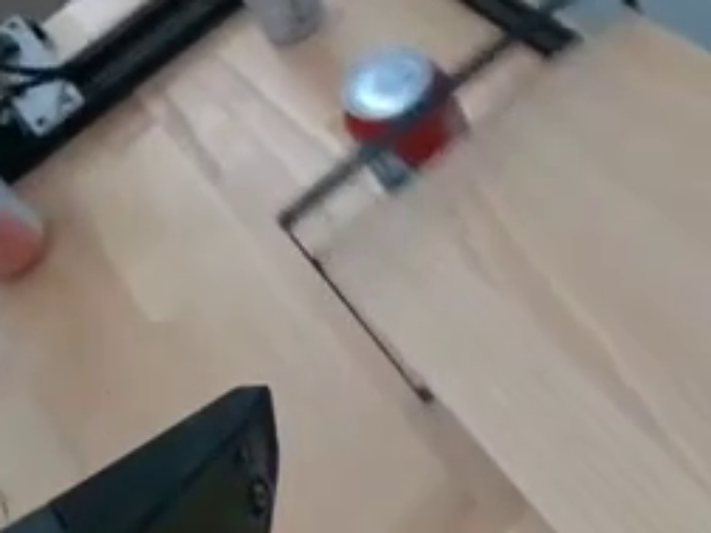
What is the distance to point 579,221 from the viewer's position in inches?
15.02

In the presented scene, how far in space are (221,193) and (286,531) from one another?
0.927 feet

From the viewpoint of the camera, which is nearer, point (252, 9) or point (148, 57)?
point (252, 9)

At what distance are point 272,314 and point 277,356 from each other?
0.114ft

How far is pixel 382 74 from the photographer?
0.521 m

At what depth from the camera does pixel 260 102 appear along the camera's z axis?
29.50 inches

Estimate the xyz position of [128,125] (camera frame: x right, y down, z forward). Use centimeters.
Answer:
(-19.1, -12.0, 80.8)

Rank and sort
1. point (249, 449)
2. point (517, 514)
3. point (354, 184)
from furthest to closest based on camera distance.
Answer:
point (354, 184) → point (517, 514) → point (249, 449)

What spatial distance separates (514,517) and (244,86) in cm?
44.6

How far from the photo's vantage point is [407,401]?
21.23 inches

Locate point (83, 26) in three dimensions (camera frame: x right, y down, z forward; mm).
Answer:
(-261, -232, 924)

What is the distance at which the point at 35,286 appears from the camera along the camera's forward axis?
73.7cm

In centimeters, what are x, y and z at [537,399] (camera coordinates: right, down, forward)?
(7.0, 5.1, 34.5)

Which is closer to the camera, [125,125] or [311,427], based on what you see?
[311,427]

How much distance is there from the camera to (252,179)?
70.4cm

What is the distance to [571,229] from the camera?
1.247 ft

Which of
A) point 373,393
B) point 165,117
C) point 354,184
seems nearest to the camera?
point 373,393

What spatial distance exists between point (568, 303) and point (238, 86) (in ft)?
1.576

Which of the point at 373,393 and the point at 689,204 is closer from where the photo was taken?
the point at 689,204

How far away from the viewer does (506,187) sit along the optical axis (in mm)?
407

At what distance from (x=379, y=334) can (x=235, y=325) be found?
25.1cm

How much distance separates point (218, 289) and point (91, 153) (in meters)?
0.227

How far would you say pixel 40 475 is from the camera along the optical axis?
62.5 cm
